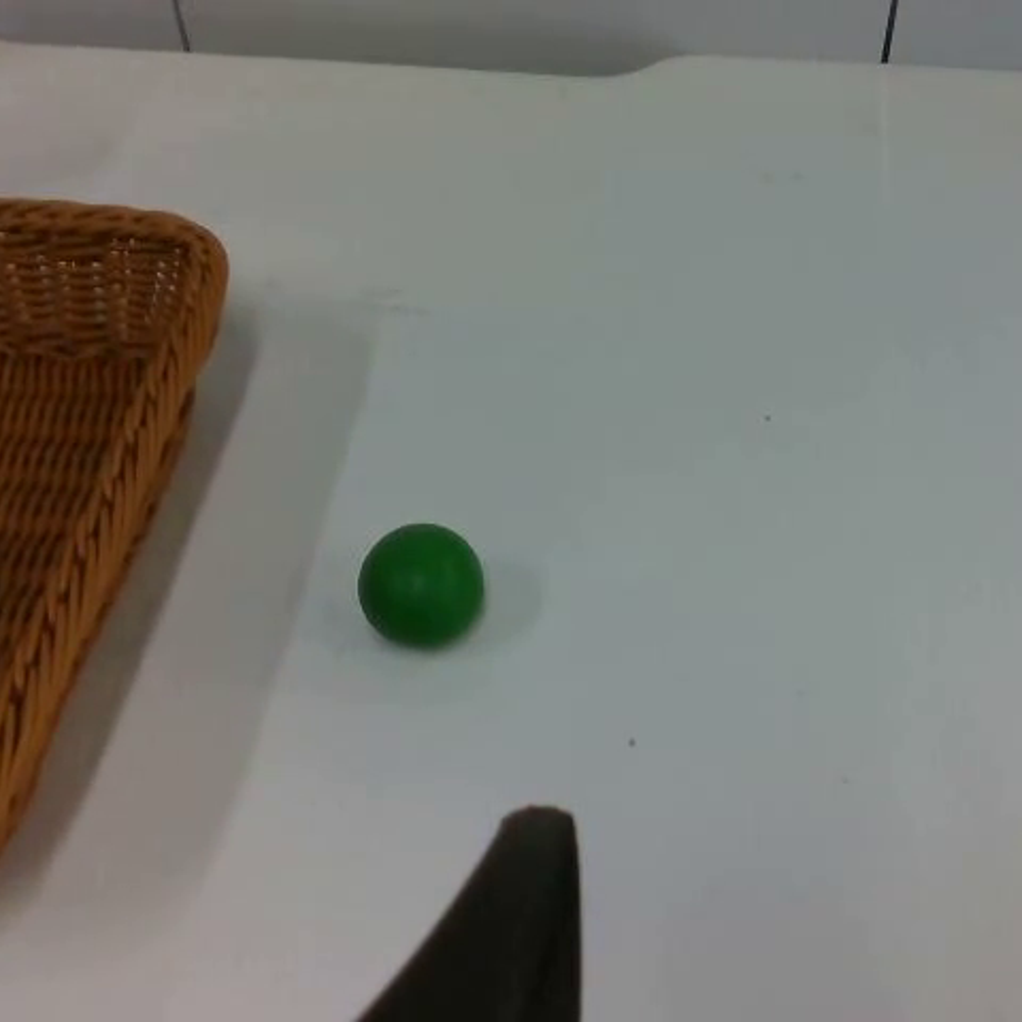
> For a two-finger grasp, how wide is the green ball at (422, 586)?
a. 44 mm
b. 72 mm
a
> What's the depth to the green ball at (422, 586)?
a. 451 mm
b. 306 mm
a
